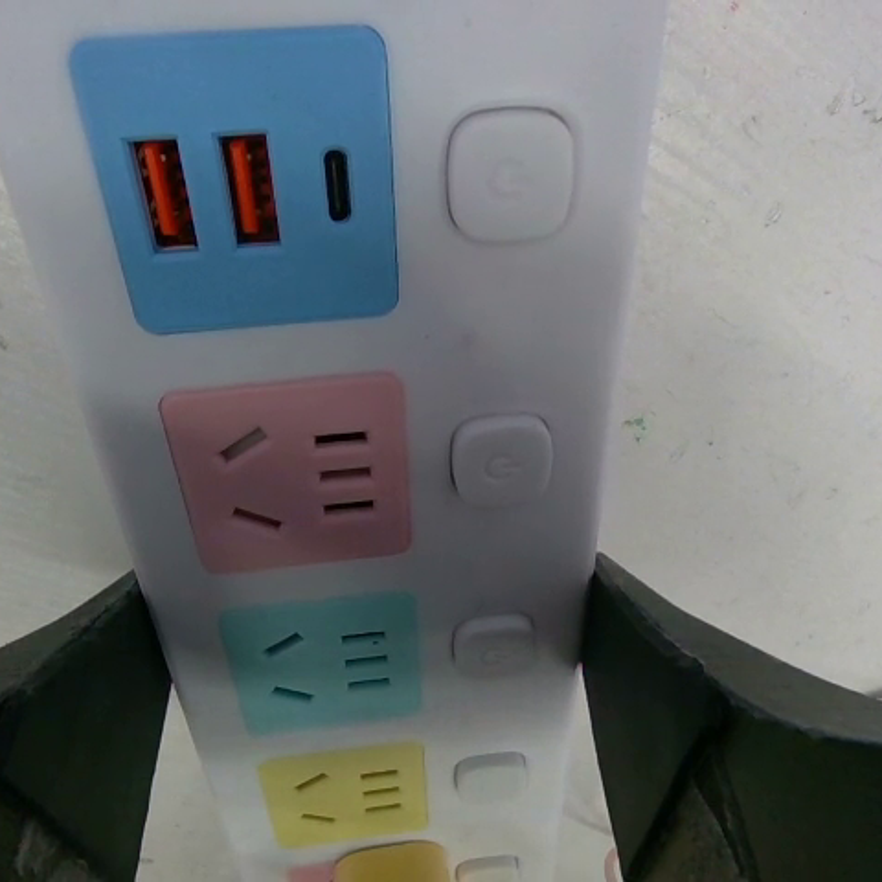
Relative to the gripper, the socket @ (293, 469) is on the left.
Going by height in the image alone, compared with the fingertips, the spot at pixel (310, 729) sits lower.
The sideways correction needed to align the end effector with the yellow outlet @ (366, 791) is 5 mm left.
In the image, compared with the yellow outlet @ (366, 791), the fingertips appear higher.
